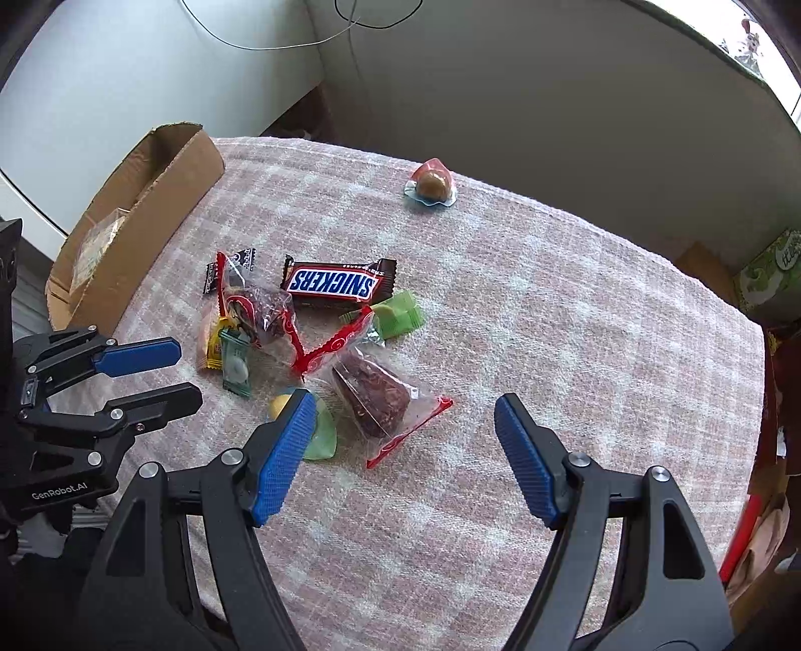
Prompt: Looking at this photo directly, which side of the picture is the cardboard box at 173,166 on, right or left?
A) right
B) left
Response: B

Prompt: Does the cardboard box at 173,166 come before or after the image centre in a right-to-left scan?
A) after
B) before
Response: A

